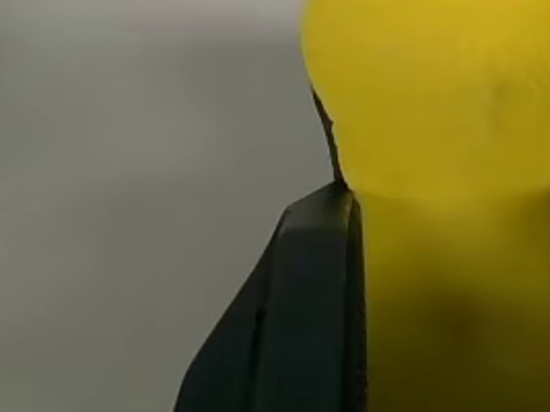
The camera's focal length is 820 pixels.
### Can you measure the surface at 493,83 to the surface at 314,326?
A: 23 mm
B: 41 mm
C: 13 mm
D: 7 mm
B

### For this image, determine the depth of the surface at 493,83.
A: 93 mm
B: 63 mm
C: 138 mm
A

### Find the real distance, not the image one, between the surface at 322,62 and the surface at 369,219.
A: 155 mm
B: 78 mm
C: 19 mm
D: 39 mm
C

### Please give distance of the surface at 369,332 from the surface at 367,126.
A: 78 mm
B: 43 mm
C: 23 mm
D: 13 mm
C

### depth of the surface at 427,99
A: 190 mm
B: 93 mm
B

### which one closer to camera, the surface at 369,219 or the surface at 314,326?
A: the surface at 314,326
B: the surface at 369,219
A

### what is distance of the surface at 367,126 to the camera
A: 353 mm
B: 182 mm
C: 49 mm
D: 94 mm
D

